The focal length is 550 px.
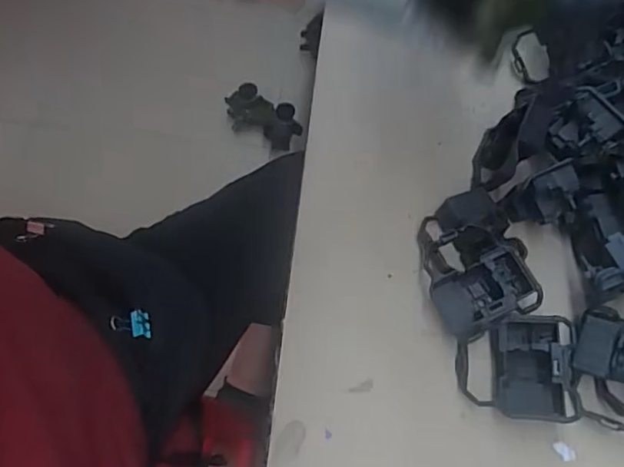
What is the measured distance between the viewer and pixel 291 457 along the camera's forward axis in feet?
1.183

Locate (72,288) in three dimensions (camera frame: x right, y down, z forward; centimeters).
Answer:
(-16.7, 3.8, 38.2)

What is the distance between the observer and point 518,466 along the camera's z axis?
0.364m

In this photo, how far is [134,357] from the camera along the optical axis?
1.251 feet

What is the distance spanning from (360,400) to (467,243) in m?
0.148

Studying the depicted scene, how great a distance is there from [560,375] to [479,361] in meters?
0.052

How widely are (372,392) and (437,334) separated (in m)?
0.070

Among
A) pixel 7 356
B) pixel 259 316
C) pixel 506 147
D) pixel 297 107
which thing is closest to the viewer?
pixel 7 356

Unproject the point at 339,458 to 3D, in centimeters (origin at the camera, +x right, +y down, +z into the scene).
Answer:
(1.8, 14.9, 36.1)

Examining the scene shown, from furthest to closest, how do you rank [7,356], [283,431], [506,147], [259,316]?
[259,316] → [506,147] → [283,431] → [7,356]

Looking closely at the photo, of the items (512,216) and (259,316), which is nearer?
(512,216)

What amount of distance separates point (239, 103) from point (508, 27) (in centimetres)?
101.9

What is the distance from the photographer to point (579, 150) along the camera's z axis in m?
0.402

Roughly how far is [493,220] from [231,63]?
0.802 m

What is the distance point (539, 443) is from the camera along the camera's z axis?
1.217 ft

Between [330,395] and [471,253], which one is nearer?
[330,395]

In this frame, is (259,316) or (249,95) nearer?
(259,316)

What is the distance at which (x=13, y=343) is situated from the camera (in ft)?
0.850

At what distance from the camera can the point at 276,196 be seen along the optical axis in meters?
0.676

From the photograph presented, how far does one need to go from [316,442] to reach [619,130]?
0.301 meters

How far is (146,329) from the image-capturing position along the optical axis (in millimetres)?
388

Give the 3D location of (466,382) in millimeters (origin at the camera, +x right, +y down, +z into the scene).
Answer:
(109, 105, 383)

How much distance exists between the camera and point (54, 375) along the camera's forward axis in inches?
10.63
